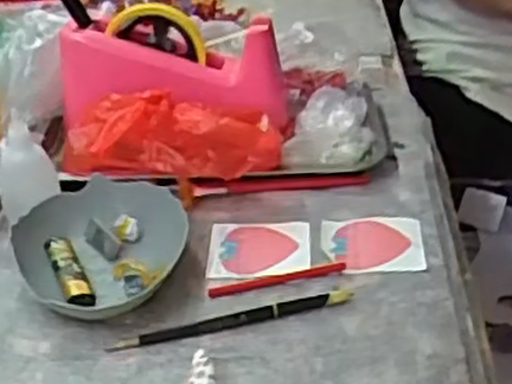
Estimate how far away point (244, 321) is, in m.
0.549
